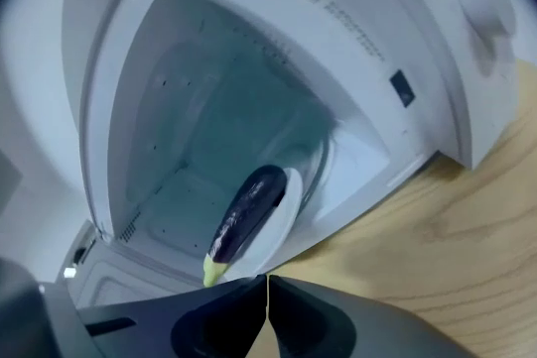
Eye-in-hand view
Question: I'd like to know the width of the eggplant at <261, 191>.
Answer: Something like 3.5 centimeters.

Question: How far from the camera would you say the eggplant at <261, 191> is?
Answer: 15.5 centimeters or so.

